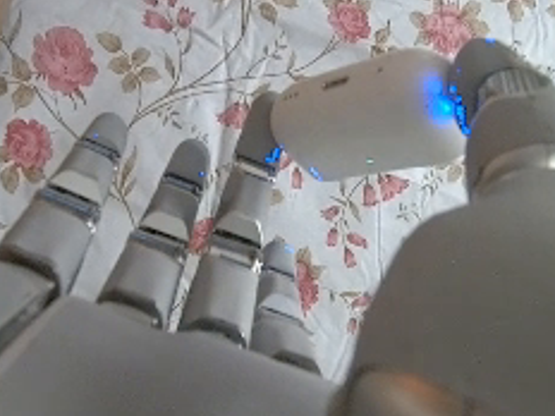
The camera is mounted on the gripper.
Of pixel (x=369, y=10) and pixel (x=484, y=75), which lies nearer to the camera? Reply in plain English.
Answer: Looks like pixel (x=484, y=75).
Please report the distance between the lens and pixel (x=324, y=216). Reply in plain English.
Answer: Depth: 59.8 centimetres.
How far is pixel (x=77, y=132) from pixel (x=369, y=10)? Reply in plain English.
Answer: Around 34.0 centimetres, point to point.
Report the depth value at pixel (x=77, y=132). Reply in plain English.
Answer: The camera is 54.8 centimetres from pixel (x=77, y=132).
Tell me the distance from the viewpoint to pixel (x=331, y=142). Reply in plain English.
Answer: Depth: 14.7 centimetres.
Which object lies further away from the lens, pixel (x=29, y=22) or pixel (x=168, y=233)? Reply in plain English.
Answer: Pixel (x=29, y=22) is farther.
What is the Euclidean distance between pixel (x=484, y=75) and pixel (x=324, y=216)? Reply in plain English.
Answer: Around 48.6 centimetres.
